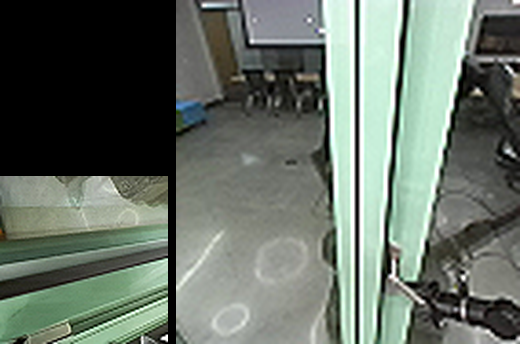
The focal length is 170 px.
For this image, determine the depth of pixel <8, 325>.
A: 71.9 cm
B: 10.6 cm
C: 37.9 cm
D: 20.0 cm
D
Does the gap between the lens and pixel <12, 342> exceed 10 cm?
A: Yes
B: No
A
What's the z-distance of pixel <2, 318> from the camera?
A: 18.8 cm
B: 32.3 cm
A
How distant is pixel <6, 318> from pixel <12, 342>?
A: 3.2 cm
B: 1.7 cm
A
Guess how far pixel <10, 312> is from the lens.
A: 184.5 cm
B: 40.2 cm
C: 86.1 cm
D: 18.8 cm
D
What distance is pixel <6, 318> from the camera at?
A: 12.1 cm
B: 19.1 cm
B
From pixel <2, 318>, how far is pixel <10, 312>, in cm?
1.2 cm
